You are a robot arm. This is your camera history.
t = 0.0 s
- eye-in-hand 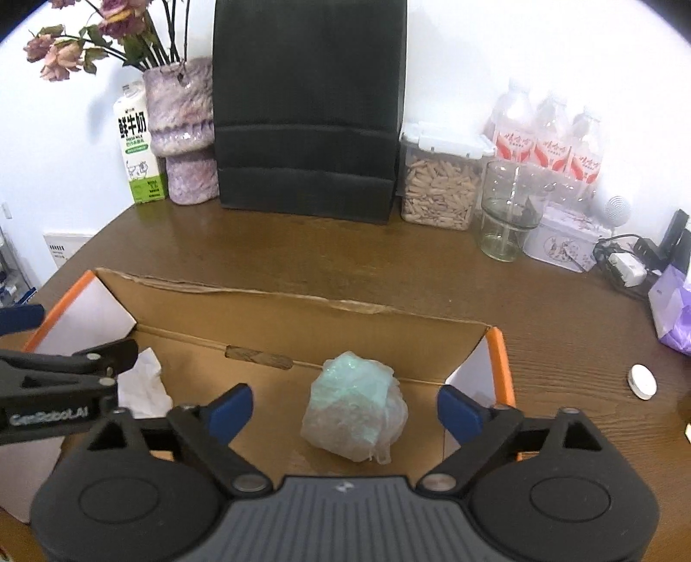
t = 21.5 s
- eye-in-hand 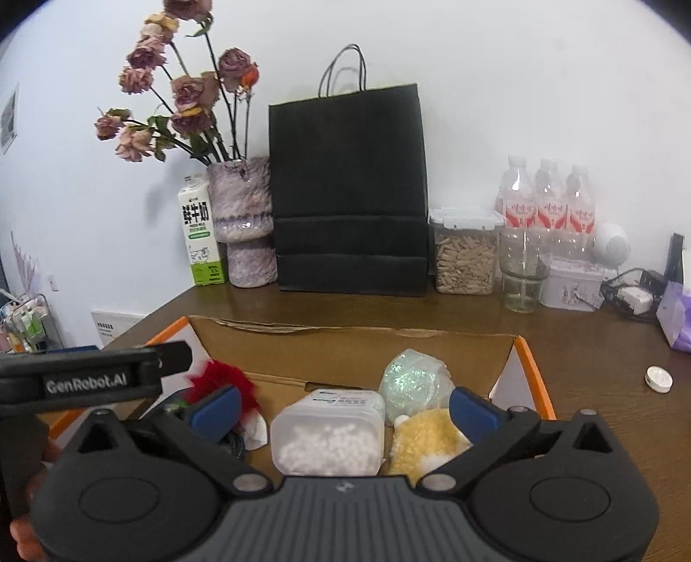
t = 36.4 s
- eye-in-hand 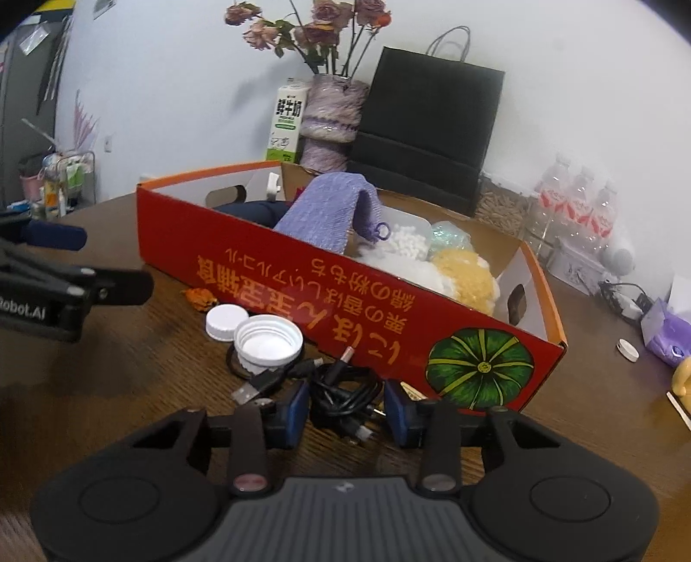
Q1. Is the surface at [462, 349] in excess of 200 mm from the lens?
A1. No

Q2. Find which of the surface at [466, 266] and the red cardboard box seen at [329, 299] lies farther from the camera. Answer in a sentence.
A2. The surface at [466, 266] is further.

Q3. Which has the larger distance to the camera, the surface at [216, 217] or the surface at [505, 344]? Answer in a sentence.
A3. The surface at [216, 217] is the more distant one.

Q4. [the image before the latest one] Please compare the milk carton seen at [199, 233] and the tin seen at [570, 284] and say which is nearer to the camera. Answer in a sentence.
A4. It looks like the tin is nearer.

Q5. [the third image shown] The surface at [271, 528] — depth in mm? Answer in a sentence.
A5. The surface at [271, 528] sits about 43 mm away.

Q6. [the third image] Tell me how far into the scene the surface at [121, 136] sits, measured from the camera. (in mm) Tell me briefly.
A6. About 1025 mm.

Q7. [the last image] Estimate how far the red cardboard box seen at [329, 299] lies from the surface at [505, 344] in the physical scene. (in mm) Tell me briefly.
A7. Around 98 mm.

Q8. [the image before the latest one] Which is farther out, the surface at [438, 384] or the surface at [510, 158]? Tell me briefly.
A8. Farther: the surface at [510, 158]

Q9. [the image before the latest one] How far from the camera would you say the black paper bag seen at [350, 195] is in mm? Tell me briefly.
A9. Looks like 461 mm.

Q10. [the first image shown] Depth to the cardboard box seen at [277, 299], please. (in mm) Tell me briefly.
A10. Roughly 202 mm from the viewpoint.

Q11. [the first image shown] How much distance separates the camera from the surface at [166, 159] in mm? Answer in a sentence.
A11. I'd estimate 409 mm.

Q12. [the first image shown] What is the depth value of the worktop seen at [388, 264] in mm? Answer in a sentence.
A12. The camera is 349 mm from the worktop seen at [388, 264].

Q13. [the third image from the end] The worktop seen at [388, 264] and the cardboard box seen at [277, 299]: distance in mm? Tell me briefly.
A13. 178 mm

